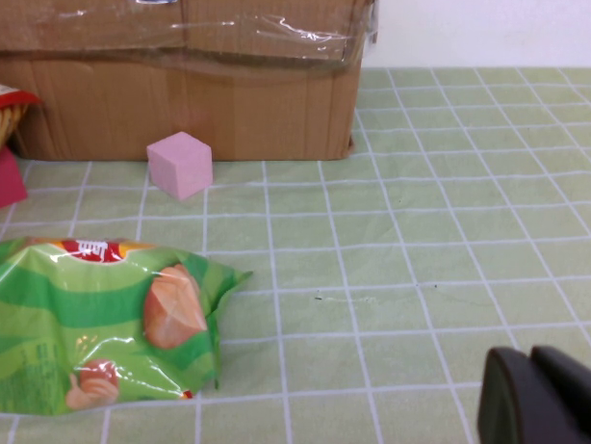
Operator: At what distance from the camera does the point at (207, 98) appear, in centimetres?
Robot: 46.6 centimetres
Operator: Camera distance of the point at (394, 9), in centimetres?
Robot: 62.5 centimetres
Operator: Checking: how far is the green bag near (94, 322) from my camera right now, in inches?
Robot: 11.7 inches
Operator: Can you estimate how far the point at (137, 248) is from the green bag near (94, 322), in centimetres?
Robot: 4.3 centimetres
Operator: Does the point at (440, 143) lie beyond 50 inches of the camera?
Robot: No
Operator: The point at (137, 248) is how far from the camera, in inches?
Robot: 12.1 inches
